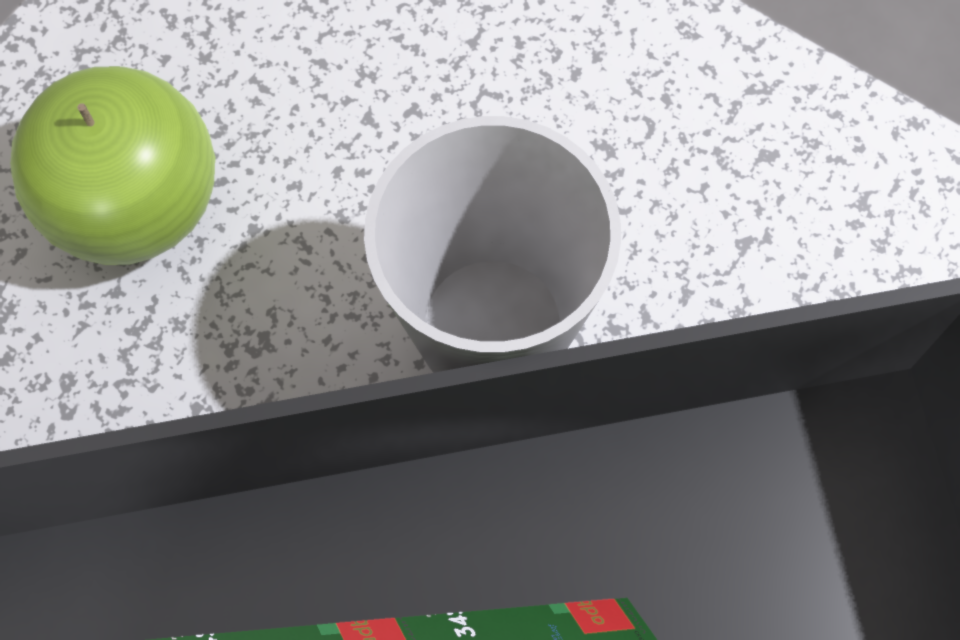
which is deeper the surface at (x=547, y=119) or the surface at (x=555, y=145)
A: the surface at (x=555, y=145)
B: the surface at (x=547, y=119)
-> B
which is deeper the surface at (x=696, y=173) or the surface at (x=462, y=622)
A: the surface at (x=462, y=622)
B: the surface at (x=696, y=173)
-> B
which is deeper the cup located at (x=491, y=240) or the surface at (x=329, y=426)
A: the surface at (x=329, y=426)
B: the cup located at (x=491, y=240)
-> B
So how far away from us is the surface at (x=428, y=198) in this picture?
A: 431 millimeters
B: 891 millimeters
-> A
